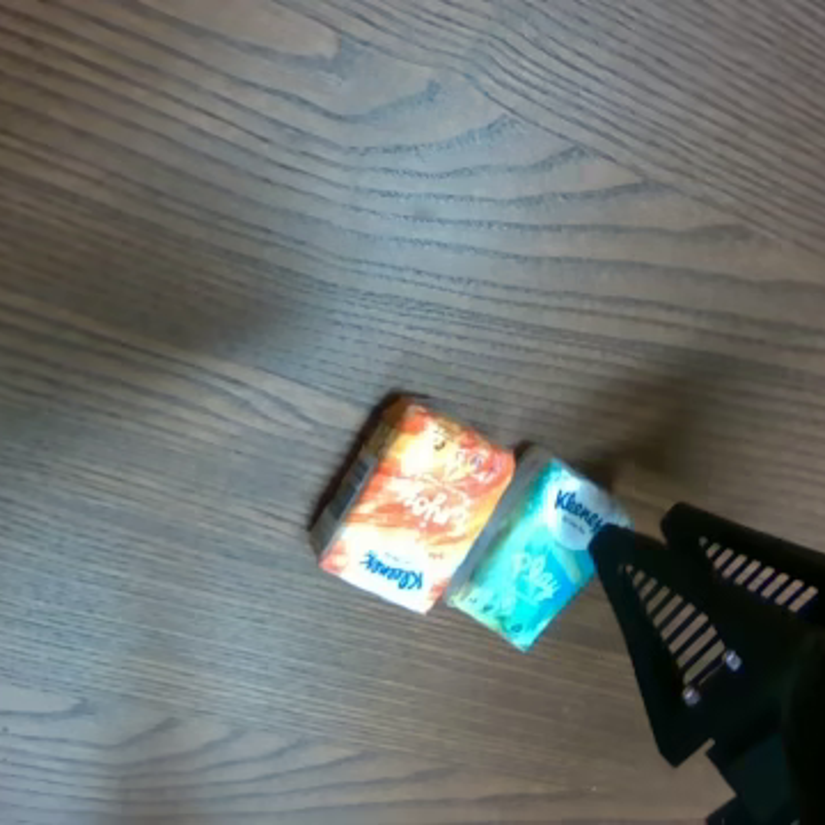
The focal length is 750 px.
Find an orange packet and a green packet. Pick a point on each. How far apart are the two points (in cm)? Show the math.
Orange packet: at (404, 514), depth ≈ 28.7 cm
Green packet: at (528, 569), depth ≈ 30.1 cm
Offset in the image plane ≈ 5.7 cm
Depth offset = 30.1 - 28.7 = 1.4 cm
Total distance = sqrt(offset in the image plane^2 + depth offset^2) = sqrt(5.7^2 + 1.4^2) = 5.9 cm
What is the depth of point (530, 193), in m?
0.284
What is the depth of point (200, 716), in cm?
33.2
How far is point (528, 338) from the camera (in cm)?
30.3
